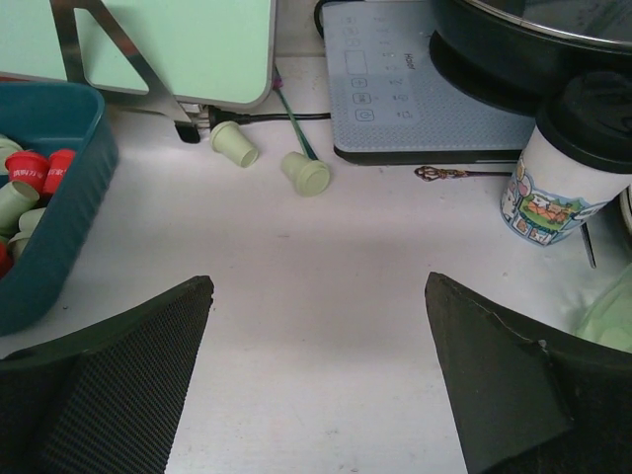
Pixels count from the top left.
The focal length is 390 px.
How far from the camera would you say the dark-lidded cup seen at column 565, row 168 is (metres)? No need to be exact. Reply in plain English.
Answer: The dark-lidded cup seen at column 565, row 168 has a depth from the camera of 0.27 metres.
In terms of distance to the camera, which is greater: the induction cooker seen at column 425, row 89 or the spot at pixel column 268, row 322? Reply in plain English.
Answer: From the camera's viewpoint, the farther of the induction cooker seen at column 425, row 89 and the spot at pixel column 268, row 322 is the induction cooker seen at column 425, row 89.
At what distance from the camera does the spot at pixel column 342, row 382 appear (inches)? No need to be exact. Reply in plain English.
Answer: The camera is separated from the spot at pixel column 342, row 382 by 11 inches.
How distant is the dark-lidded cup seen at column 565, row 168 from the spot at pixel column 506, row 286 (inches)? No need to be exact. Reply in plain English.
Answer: The spot at pixel column 506, row 286 and the dark-lidded cup seen at column 565, row 168 sit about 4 inches from each other.
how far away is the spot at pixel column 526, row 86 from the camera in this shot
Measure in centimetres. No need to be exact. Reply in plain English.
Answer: From the lens, the spot at pixel column 526, row 86 is about 34 centimetres away.
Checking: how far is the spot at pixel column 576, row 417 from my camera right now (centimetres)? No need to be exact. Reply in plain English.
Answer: The spot at pixel column 576, row 417 appears at a camera distance of 6 centimetres.
